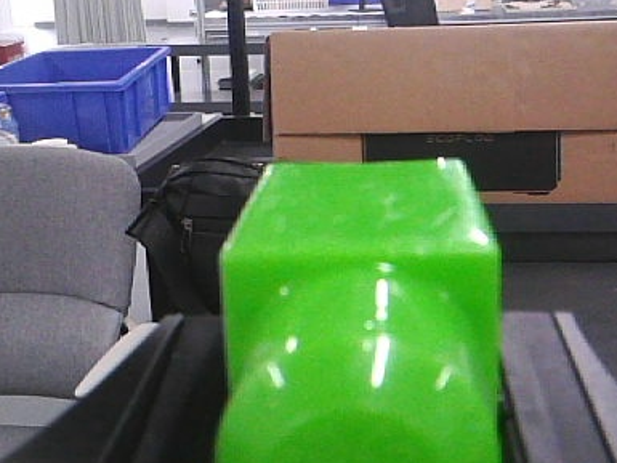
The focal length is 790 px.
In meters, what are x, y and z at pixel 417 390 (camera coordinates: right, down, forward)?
(0.010, 0.015, 0.076)

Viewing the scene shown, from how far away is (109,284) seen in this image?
123.7cm

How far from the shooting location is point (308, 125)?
3.093 feet

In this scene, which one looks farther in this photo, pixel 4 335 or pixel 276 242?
pixel 4 335

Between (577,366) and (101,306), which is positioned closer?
(577,366)

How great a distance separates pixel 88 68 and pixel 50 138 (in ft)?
1.153

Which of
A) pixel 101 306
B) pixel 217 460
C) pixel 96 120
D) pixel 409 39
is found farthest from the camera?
pixel 96 120

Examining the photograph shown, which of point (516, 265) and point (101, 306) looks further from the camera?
point (101, 306)

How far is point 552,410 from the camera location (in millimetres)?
86

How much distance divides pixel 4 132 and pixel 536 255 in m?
0.951

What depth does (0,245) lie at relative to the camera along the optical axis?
1.267m

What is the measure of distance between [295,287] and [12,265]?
126.7cm

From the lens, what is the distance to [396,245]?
0.286ft

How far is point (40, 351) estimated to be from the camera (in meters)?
1.251

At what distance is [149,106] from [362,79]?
32.99 inches

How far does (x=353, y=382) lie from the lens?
0.250 ft

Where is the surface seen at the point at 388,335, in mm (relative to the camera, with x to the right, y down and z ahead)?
(8, 10, 80)

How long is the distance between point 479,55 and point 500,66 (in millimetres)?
28

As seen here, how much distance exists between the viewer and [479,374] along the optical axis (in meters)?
0.082

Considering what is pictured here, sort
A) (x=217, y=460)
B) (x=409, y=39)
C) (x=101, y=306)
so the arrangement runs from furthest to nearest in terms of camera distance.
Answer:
(x=101, y=306) → (x=409, y=39) → (x=217, y=460)

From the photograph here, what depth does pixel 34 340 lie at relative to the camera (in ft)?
4.112

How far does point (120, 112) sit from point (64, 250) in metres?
0.336

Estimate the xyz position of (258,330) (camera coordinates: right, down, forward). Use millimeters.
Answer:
(-5, 10, 86)
